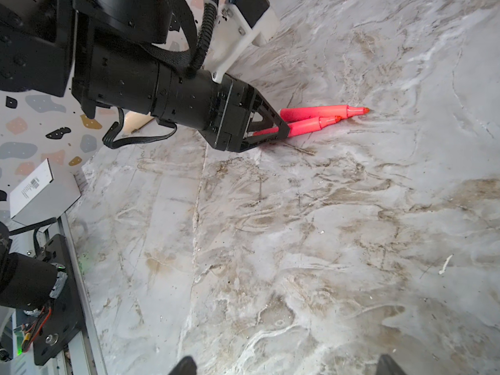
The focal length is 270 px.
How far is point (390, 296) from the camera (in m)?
0.23
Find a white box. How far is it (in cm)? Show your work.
Position in the image: (46, 193)
Edges: (25, 178), (59, 215)
Size in the image = sqrt((59 - 25)^2 + (215 - 178)^2) = 50 px
Physical size: about 8.9 cm
Depth = focal length * physical size / size in the image = 270 * 8.9 / 50 = 48.1 cm
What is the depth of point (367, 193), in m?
0.28
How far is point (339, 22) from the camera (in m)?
0.44
